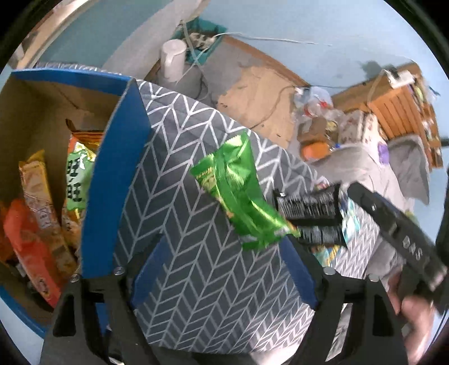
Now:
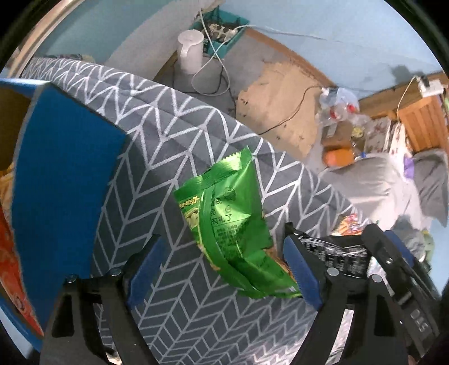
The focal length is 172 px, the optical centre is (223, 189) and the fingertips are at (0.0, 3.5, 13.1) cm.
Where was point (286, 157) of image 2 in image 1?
[268, 141]
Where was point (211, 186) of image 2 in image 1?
[221, 158]
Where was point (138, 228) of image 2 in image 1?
[162, 200]
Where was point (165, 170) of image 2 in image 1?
[183, 153]
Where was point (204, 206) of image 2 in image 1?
[219, 170]
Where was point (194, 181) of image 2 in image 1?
[207, 158]
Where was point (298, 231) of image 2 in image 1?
[282, 193]
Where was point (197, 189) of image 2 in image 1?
[211, 162]
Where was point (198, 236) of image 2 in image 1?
[216, 191]
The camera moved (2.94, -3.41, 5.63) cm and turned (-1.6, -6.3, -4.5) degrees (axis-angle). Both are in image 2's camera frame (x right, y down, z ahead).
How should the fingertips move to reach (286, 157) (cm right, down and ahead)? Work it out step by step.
Match in image 1: (268, 141)
Lens distortion: small
Corrected for the turn = (268, 141) rotated by (1.6, 6.3, 4.5) degrees = (293, 139)
Shift in y = 139 − 157 = -18 px
Pixels from centre = 139 − 189 = -50 px
Depth = (focal length × move down − pixels from centre × move ahead) / shift = (172 × (-3.41) − (-50) × 5.63) / (-18) = (-586.52 − (-281.5)) / (-18) = -305.02 / (-18) = 16.9 cm
Right of the camera ≈ 6.6 cm
Down from the camera ≈ -3.3 cm
From the fingertips = (right, down, depth) − fingertips = (6.6, -3.3, 16.9) − (0.0, 3.5, 13.1) = (6.6, -6.8, 3.8) cm
If I closed now, would that point be between the fingertips? no
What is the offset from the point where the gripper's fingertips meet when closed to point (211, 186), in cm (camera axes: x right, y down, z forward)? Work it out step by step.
Match in image 1: (221, 158)
Lens distortion: small
Corrected for the turn = (221, 158) rotated by (1.6, 6.3, 4.5) degrees = (243, 154)
Shift in x = 243 − 211 = 32 px
Pixels from centre = 243 − 223 = 20 px
Depth = (focal length × move right − pixels from centre × move ahead) / shift = (172 × 2.94 − 20 × 5.63) / 32 = (505.68 − 112.6) / 32 = 393.08 / 32 = 12.3 cm
Right of the camera = (x − centre x) × depth / focal length = (211 − 223) × 12.3 / 172 = -0.9 cm
Down from the camera = (y − centre y) × depth / focal length = (186 − 189) × 12.3 / 172 = -0.2 cm
From the fingertips = (right, down, depth) − fingertips = (-0.9, -0.2, 12.3) − (0.0, 3.5, 13.1) = (-0.9, -3.7, -0.8) cm
If I closed now, would that point be between the fingertips? no
